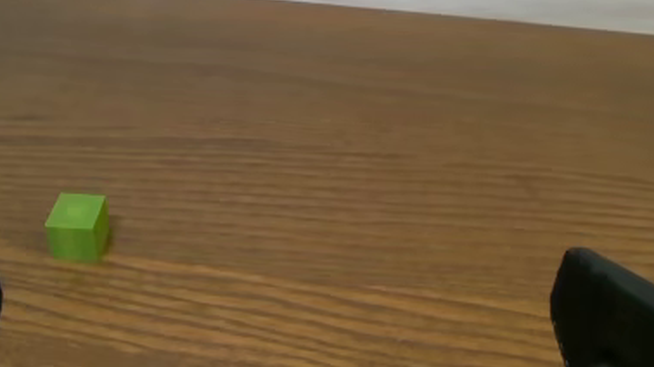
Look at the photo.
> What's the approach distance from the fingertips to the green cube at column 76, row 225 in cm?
16.3
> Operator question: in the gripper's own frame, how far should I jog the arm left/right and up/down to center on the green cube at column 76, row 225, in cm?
10.9 to the left / 13.0 down
